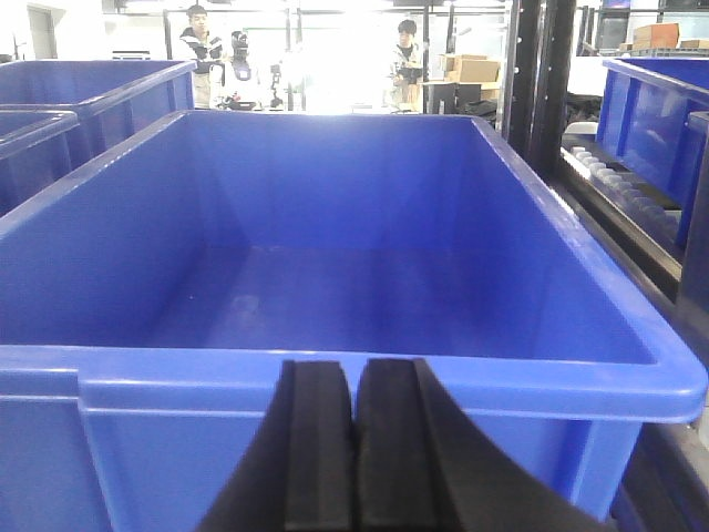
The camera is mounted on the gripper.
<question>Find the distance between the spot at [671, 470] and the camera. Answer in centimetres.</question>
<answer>36.6 centimetres</answer>
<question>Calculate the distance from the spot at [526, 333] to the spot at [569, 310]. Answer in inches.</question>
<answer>3.1 inches</answer>
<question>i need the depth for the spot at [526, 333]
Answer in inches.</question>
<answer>14.9 inches</answer>
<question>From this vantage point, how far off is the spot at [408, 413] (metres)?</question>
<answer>0.091 metres</answer>
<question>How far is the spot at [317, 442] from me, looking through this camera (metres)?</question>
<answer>0.085 metres</answer>
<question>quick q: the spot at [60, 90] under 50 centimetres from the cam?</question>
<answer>No</answer>
